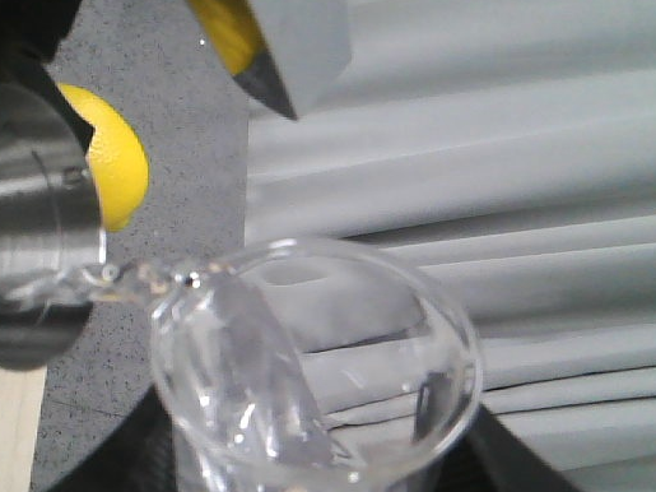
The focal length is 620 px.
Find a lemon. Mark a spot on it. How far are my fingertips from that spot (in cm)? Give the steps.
Where the fingertips would meet: at (315, 423), depth: about 11.7 cm
Lemon: at (119, 162), depth: about 33.4 cm
Forward = object depth - fingertip depth = 33.4 - 11.7 = 21.7 cm
Right of the fingertips: about -10.4 cm
Down from the fingertips: about -8.1 cm
Straight-line distance = sqrt(forward^2 + right^2 + down^2) = sqrt(21.7^2 + (-10.4)^2 + (-8.1)^2) = 25.4 cm
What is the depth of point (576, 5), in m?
0.720
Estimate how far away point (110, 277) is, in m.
0.124
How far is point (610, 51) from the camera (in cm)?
72.5
